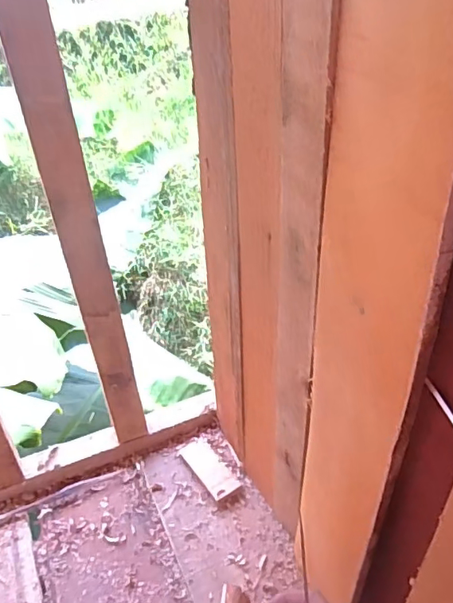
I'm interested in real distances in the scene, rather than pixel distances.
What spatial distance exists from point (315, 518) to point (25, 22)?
0.622 meters

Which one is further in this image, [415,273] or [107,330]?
[107,330]

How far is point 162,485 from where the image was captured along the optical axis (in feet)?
2.622

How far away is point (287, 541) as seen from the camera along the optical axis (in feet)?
2.366

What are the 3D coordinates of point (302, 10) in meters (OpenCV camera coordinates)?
(0.052, -0.198, 0.351)

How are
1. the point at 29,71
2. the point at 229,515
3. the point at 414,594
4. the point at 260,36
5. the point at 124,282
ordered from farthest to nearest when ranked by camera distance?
1. the point at 124,282
2. the point at 229,515
3. the point at 29,71
4. the point at 414,594
5. the point at 260,36

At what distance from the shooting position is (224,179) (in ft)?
1.837

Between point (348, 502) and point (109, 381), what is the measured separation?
15.49 inches

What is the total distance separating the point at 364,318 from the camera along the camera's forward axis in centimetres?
39.8

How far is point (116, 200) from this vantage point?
2819mm

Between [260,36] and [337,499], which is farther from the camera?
[337,499]

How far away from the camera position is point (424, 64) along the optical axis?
271mm

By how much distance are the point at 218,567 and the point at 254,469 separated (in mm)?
143

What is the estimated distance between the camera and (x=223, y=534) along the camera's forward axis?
0.733 m

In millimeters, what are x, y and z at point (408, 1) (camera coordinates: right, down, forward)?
(95, -158, 272)

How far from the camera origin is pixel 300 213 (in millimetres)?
435

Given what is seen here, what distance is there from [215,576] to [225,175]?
0.528 meters

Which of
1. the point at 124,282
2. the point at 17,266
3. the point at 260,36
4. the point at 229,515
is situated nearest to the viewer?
the point at 260,36

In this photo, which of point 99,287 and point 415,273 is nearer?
point 415,273

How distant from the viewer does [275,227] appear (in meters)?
0.486

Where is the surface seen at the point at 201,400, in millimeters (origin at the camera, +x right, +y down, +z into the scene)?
(-45, 174, 896)

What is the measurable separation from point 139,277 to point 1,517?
6.509ft

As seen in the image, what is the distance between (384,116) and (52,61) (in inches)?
14.99
